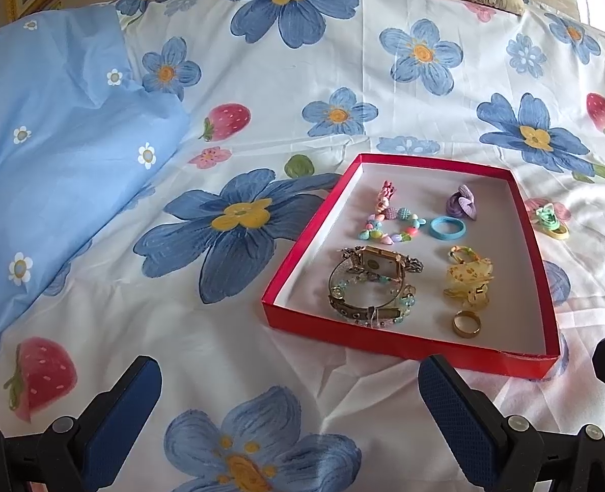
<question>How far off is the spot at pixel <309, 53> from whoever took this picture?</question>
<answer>549 millimetres</answer>
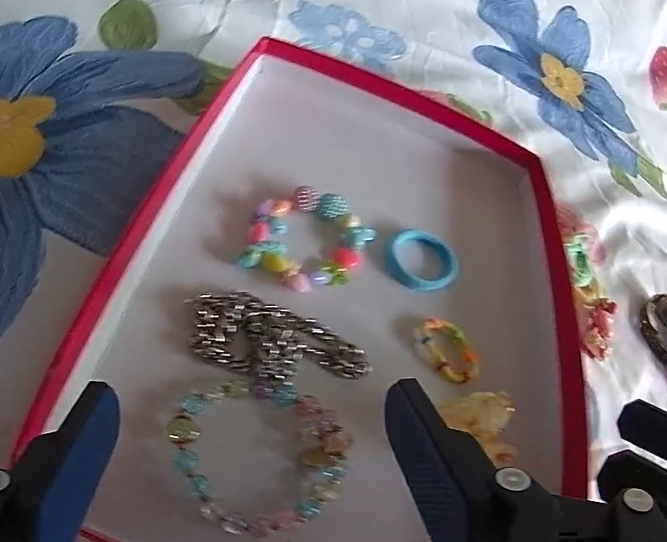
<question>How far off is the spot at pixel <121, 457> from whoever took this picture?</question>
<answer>136 millimetres</answer>
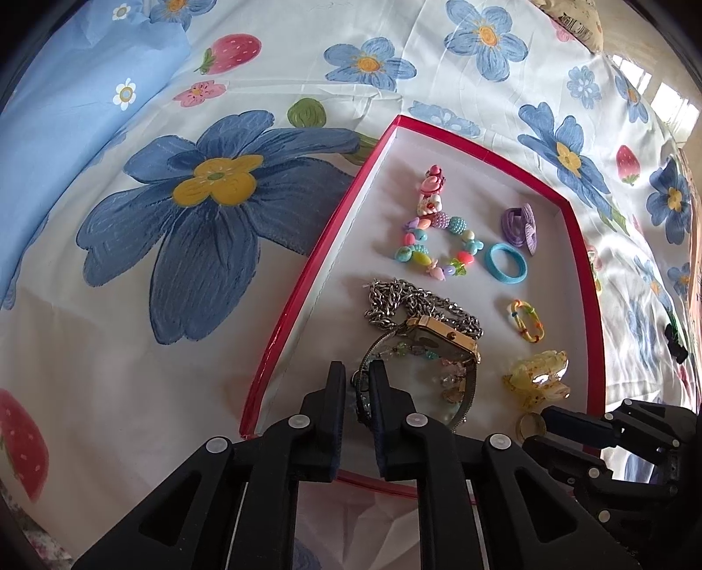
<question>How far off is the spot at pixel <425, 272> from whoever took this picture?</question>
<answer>166 millimetres</answer>
